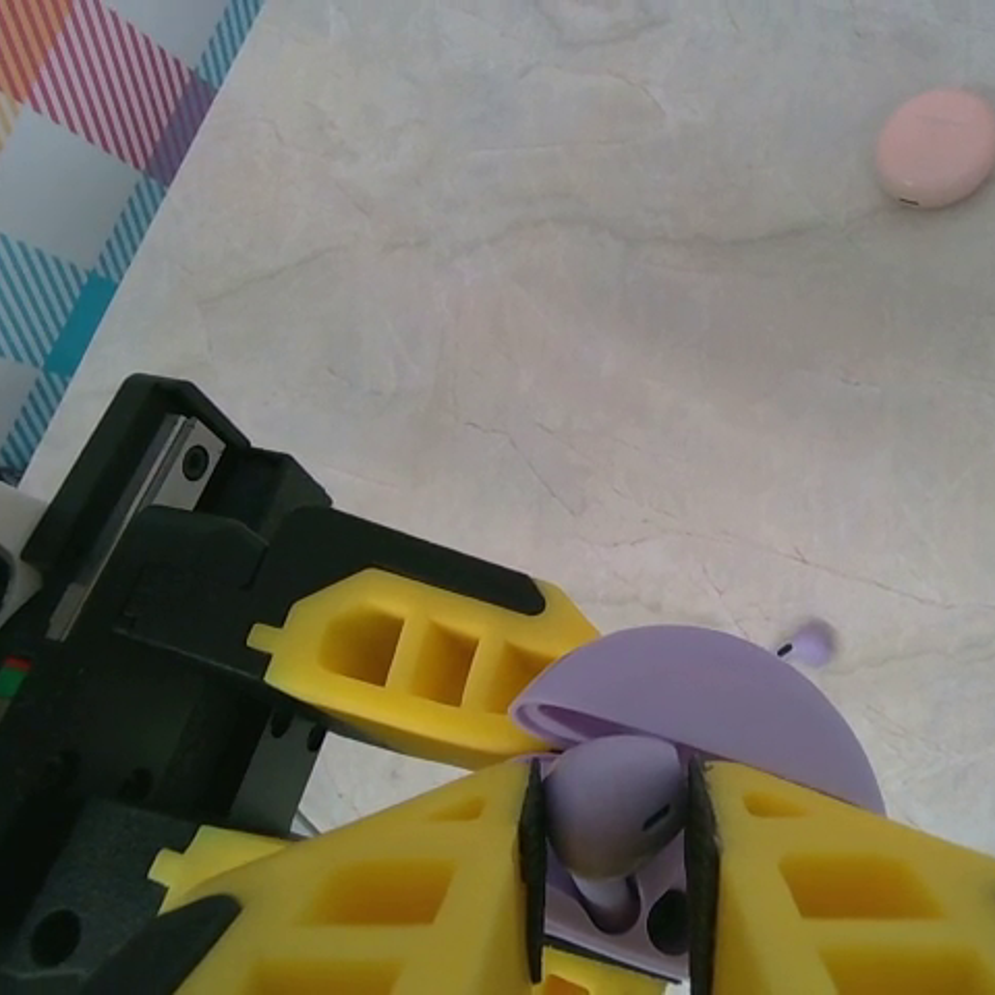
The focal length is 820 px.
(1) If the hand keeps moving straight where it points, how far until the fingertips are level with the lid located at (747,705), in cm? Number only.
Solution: 1.1
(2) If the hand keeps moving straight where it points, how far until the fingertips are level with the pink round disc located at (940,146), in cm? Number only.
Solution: 30.0
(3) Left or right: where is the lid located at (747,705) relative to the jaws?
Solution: right
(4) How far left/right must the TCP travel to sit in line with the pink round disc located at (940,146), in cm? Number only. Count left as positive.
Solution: -13.8
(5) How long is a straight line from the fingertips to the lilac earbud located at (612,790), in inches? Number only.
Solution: 0.2
